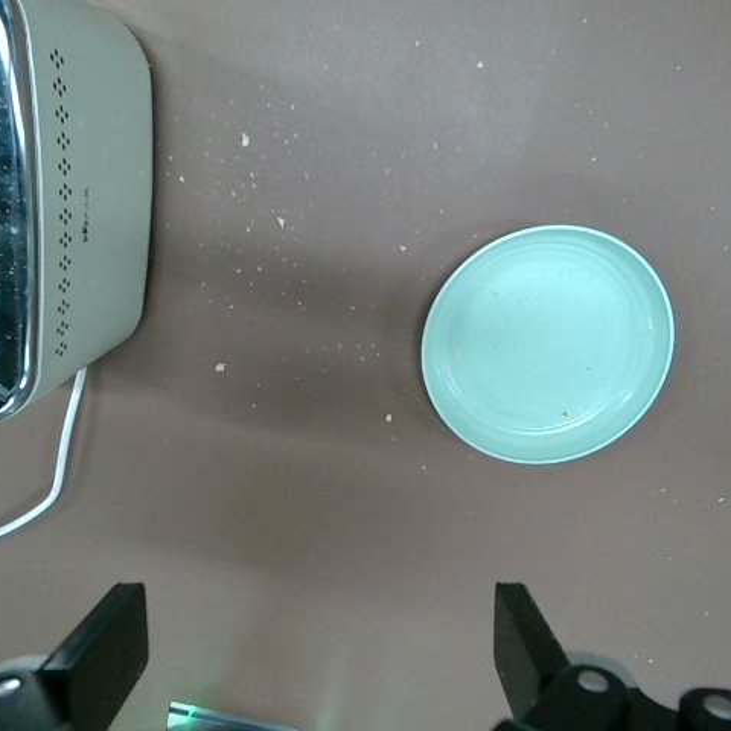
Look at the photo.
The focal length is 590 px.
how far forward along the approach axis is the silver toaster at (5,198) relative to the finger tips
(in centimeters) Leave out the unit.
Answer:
13.6
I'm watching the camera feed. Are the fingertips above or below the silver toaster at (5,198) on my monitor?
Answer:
below
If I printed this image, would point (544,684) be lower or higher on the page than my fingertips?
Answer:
lower
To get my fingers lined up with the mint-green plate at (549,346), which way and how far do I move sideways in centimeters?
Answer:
16.5 right
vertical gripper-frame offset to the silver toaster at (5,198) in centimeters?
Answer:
13.6 up
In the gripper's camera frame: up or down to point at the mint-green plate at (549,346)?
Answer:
up
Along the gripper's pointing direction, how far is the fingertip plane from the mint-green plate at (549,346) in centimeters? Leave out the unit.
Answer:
32.8
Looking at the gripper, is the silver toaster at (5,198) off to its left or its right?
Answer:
left
